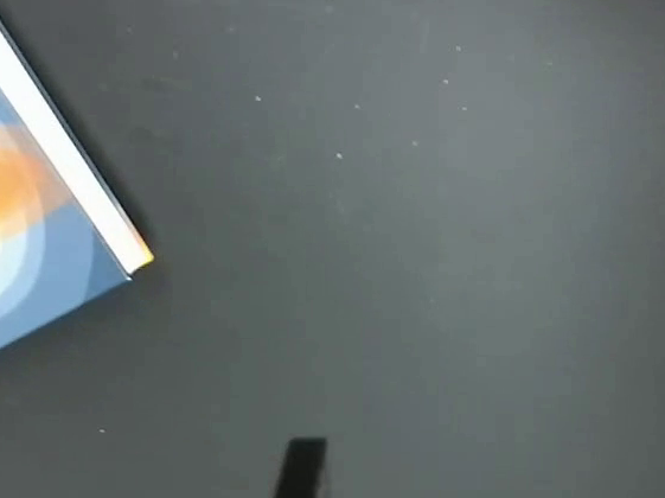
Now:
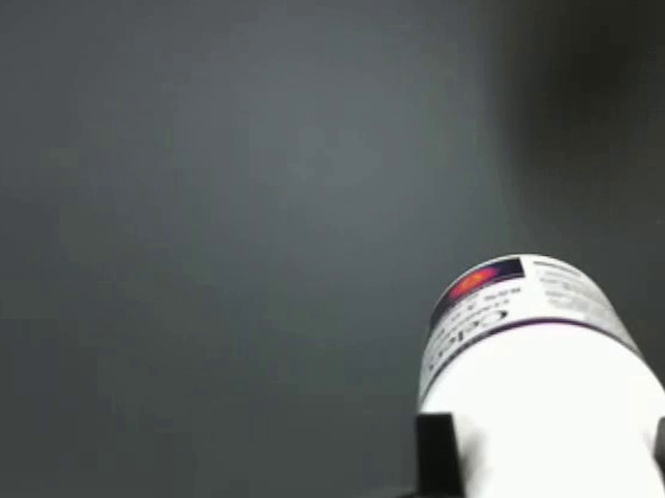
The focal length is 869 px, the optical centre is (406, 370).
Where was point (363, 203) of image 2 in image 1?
out of view
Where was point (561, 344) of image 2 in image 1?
out of view
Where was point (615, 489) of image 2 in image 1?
out of view
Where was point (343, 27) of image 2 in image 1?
out of view
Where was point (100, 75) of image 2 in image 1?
[520, 276]
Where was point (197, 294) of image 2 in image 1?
[549, 415]
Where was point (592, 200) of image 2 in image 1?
out of view
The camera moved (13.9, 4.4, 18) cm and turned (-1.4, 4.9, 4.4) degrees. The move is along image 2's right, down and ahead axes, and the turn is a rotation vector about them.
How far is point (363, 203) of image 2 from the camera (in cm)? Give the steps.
Match in image 1: out of view, so can't triangulate
Depth by eye ≈ 35.9 cm
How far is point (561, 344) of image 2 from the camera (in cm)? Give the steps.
Match in image 1: out of view, so can't triangulate
Depth by eye ≈ 17.4 cm
